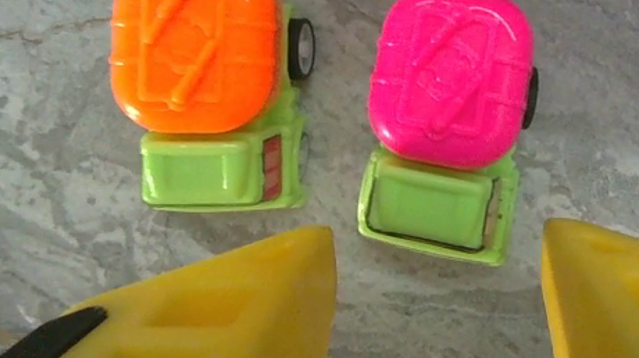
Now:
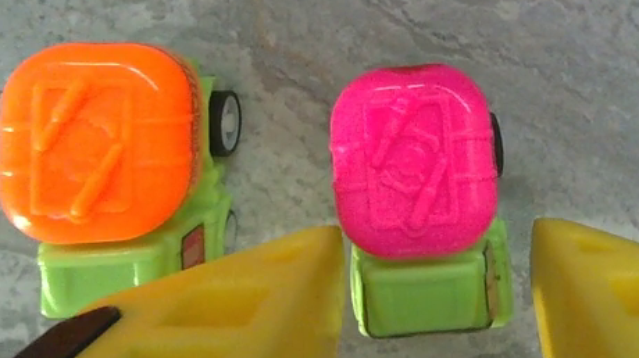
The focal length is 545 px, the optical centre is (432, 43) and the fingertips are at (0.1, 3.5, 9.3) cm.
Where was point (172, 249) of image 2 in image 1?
[255, 148]
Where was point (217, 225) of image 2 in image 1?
[293, 140]
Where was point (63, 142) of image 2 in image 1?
[166, 37]
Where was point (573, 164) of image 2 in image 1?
[635, 102]
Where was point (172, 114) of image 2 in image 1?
[258, 18]
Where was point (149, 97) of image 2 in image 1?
[238, 1]
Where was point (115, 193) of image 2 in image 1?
[210, 85]
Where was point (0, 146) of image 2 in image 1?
[113, 39]
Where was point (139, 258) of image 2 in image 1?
[227, 152]
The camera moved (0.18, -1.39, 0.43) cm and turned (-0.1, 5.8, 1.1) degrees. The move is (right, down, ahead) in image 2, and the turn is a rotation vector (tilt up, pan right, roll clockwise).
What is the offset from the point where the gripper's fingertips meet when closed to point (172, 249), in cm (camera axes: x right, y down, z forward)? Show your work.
Match in image 1: (255, 148)
Lens distortion: small
Corrected for the turn = (255, 148) rotated by (0.1, -5.8, -1.1) degrees = (194, 155)
Parallax in y = 155 - 249 = -94 px
Pixels from centre = 155 - 43 = 112 px
Depth = (focal length * move down - pixels from centre * move ahead) / parallax = (545 * (-1.39) - 112 * 0.43) / (-94) = (-757.55 - 48.16) / (-94) = -805.71 / (-94) = 8.6 cm
Right of the camera = (x - centre x) * depth / focal length = (172 - 432) * 8.6 / 545 = -4.1 cm
Down from the camera = (y - centre y) * depth / focal length = (249 - 43) * 8.6 / 545 = 3.3 cm
Offset = (right, down, depth) - fingertips = (-4.1, 3.3, 8.6) - (0.1, 3.5, 9.3) = (-4.2, -0.2, -0.7) cm
Between the fingers? maybe
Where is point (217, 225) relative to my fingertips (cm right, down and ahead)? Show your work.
Match in image 1: (293, 140)
Lens distortion: small
Corrected for the turn = (293, 140) rotated by (0.1, -5.8, -1.1) degrees = (235, 145)
Parallax in y = 145 - 225 = -80 px
Pixels from centre = 145 - 43 = 102 px
Depth = (focal length * move down - pixels from centre * move ahead) / parallax = (545 * (-1.39) - 102 * 0.43) / (-80) = (-757.55 - 43.86) / (-80) = -801.41 / (-80) = 10.0 cm
Right of the camera = (x - centre x) * depth / focal length = (217 - 432) * 10.0 / 545 = -3.9 cm
Down from the camera = (y - centre y) * depth / focal length = (225 - 43) * 10.0 / 545 = 3.3 cm
Offset = (right, down, depth) - fingertips = (-3.9, 3.3, 10.0) - (0.1, 3.5, 9.3) = (-4.0, -0.2, 0.7) cm
Between the fingers? maybe
